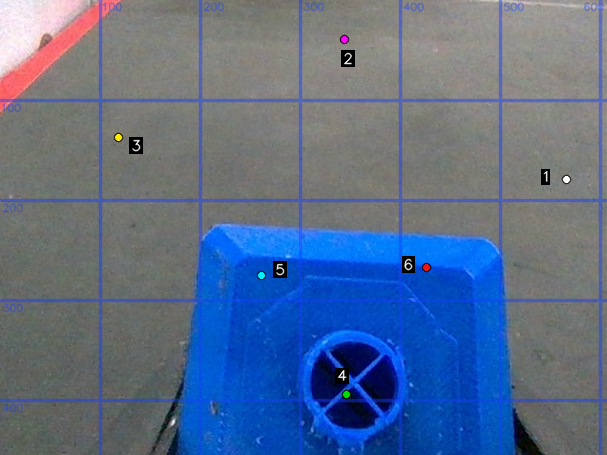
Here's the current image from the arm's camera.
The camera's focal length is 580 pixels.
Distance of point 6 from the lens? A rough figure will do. about 8 cm
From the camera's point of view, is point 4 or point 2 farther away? point 2
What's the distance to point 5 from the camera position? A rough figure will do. about 7 cm
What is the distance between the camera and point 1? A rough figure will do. about 66 cm
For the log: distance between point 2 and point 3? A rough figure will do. about 57 cm
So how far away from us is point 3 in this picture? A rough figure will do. about 66 cm
